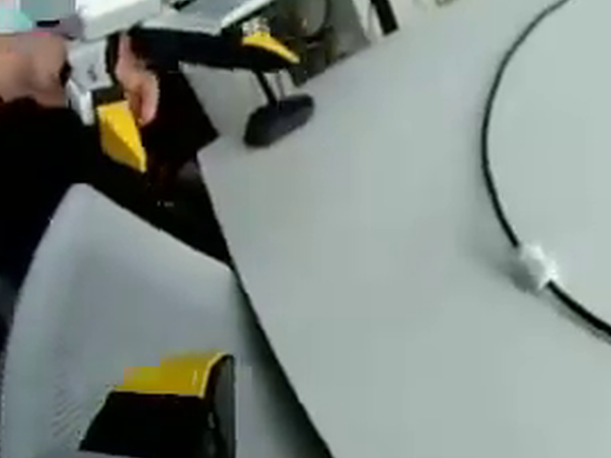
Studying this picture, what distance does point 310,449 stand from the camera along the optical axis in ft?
0.964

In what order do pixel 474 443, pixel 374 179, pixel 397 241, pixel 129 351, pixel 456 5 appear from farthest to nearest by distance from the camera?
pixel 456 5, pixel 374 179, pixel 397 241, pixel 129 351, pixel 474 443

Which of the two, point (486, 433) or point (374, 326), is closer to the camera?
point (486, 433)

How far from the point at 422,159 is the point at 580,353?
0.236 metres

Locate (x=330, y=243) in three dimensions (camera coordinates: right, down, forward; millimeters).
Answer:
(21, 12, 403)

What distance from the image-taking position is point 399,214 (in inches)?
15.35

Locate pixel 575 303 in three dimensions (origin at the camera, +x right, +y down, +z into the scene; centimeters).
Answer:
(15.8, 5.1, 25.9)

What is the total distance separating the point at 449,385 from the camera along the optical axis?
27.1 cm

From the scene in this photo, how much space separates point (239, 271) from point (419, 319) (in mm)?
186

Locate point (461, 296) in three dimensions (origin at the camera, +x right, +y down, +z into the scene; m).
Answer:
(0.100, 0.047, 0.309)

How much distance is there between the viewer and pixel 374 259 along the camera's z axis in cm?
36.9

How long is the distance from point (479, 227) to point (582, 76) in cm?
21.2

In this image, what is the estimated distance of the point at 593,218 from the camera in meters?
0.293

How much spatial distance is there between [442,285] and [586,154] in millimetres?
160

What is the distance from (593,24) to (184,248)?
20.00 inches

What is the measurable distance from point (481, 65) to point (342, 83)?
0.185 metres

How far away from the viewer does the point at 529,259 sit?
28.7 cm

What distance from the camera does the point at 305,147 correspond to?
0.525m

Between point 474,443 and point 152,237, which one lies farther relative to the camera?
point 152,237

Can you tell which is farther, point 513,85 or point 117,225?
point 513,85

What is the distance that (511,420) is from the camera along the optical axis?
23.8 centimetres

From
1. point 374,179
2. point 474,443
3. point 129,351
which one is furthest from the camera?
point 374,179

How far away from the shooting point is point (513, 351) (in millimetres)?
265
